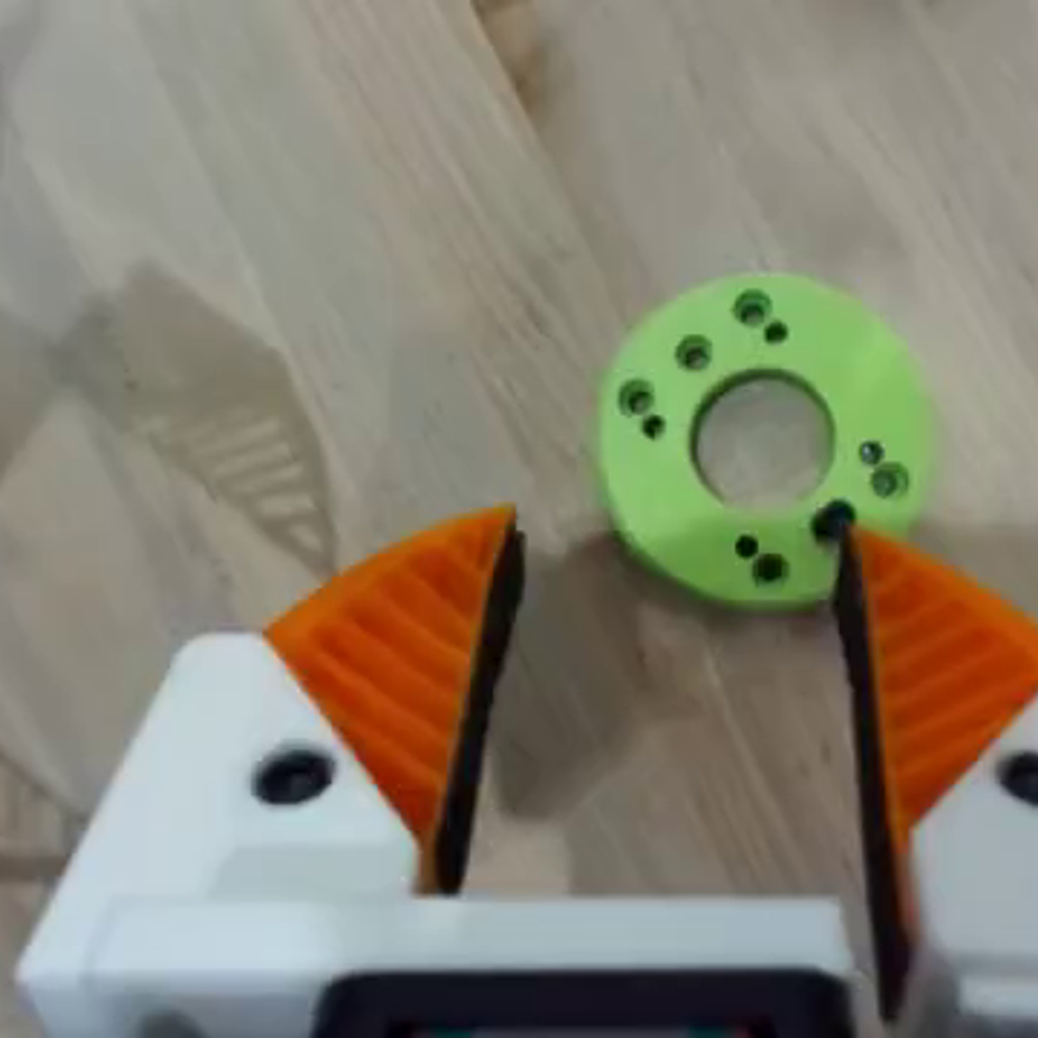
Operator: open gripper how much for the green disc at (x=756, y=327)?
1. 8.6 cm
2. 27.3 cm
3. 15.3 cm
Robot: 1. 8.6 cm
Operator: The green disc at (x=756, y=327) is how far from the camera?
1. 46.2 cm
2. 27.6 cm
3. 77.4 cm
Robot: 2. 27.6 cm
